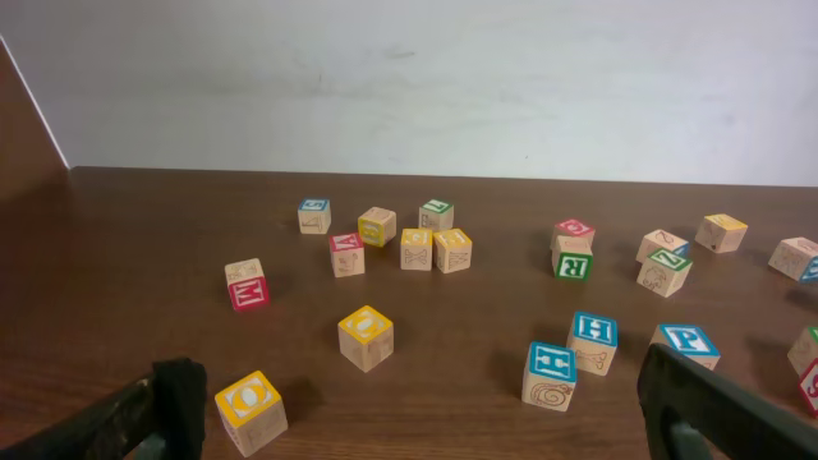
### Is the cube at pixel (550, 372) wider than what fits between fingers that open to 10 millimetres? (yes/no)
Yes.

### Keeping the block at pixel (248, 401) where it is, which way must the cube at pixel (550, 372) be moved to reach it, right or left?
left

